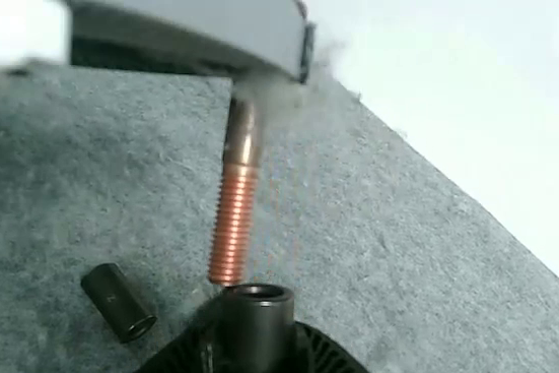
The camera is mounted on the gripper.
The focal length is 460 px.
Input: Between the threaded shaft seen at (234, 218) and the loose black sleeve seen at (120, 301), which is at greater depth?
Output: loose black sleeve
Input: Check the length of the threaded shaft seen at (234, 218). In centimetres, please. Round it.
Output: 5
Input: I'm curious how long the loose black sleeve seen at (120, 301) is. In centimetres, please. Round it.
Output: 4
